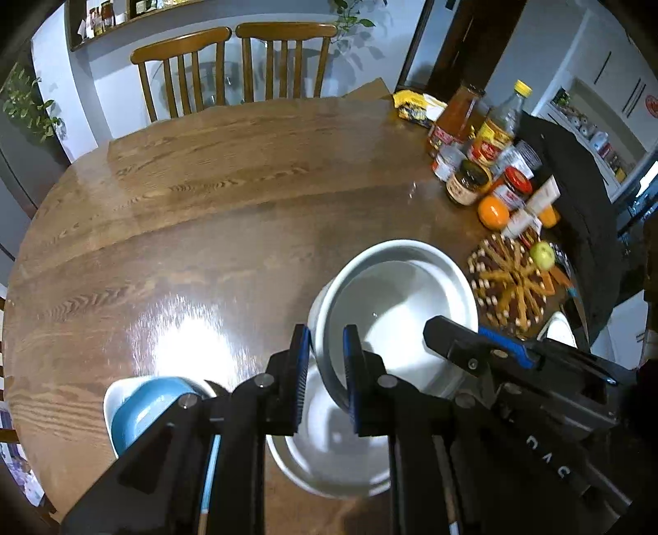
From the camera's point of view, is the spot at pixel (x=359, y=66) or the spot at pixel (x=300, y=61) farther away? spot at pixel (x=359, y=66)
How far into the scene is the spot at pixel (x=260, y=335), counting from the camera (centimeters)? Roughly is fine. 25
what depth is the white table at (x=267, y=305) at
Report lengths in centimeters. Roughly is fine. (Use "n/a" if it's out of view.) n/a
